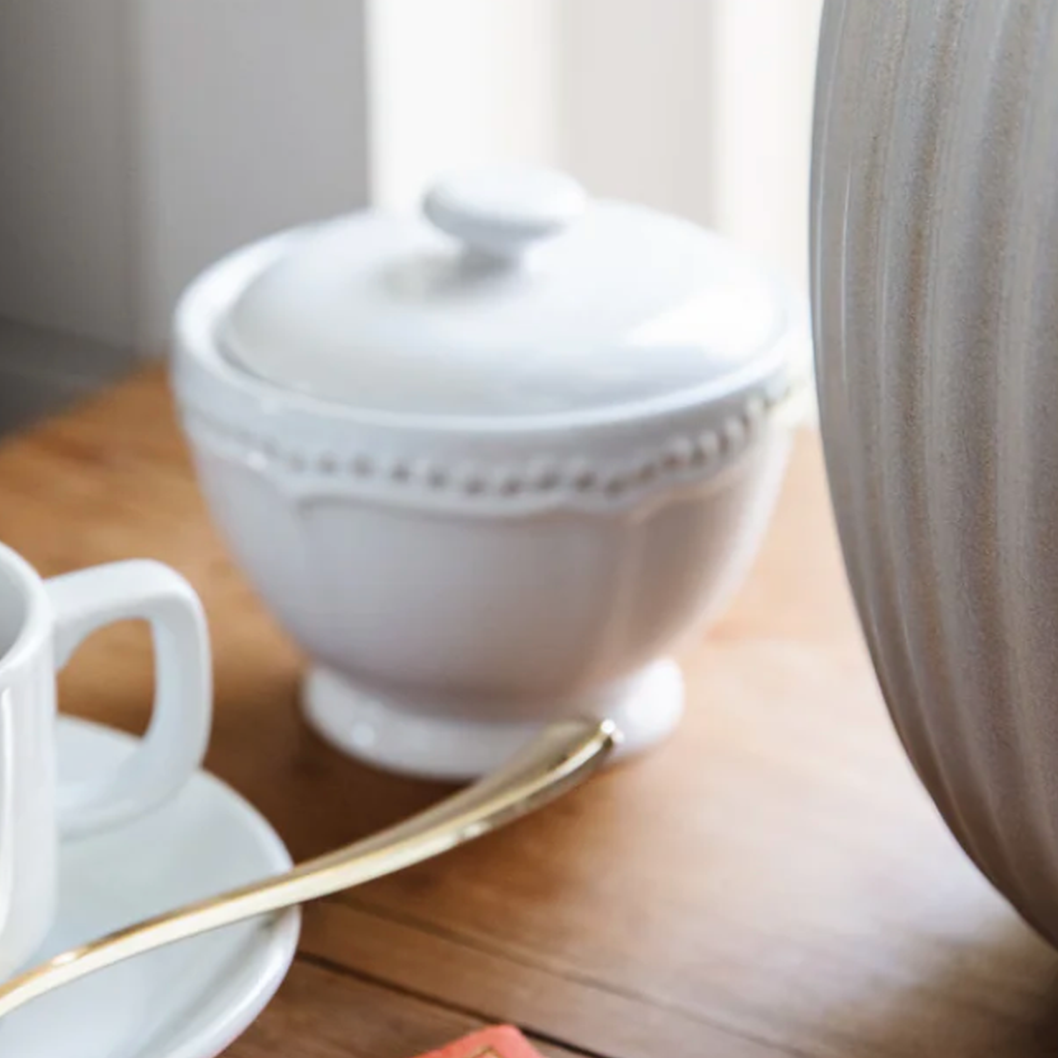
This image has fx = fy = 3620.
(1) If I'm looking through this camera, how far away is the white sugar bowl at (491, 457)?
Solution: 22.6 inches
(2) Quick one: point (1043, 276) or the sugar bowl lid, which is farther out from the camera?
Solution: the sugar bowl lid
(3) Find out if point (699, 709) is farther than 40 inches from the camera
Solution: no
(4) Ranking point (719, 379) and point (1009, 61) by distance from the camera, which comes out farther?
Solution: point (719, 379)
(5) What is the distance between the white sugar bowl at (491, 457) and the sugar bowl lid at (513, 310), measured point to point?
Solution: 1.2 inches
